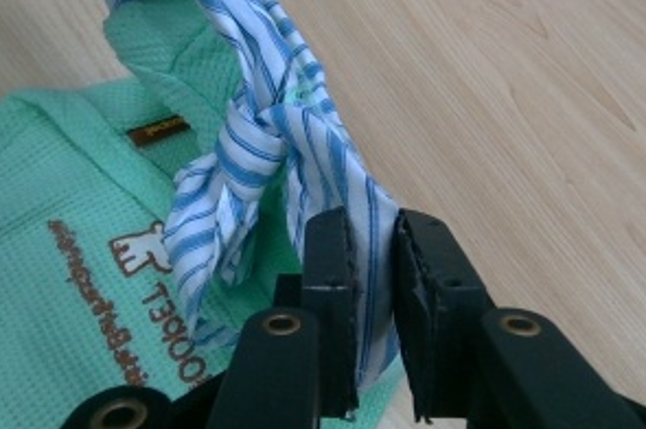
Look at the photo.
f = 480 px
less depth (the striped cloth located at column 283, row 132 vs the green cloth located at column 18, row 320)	striped cloth
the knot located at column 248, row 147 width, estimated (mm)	13
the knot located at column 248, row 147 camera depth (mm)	97
